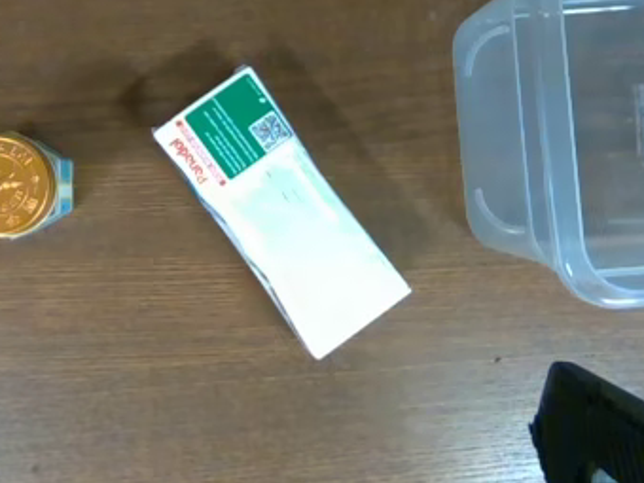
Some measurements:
gap fingertips the small gold-lidded jar (mm) ... 168
